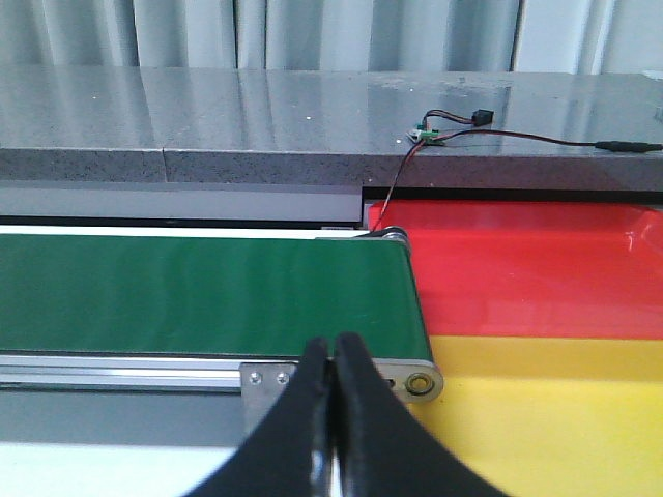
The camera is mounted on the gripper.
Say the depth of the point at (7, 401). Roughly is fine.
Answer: 12 in.
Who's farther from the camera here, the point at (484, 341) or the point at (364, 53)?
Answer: The point at (364, 53).
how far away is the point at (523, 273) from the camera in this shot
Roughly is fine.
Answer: 20 in.
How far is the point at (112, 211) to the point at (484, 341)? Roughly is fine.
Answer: 18 in.
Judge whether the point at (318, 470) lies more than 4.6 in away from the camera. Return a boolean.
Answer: False
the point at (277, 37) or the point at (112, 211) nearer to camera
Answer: The point at (112, 211).
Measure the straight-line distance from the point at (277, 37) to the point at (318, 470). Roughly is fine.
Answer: 43 in.
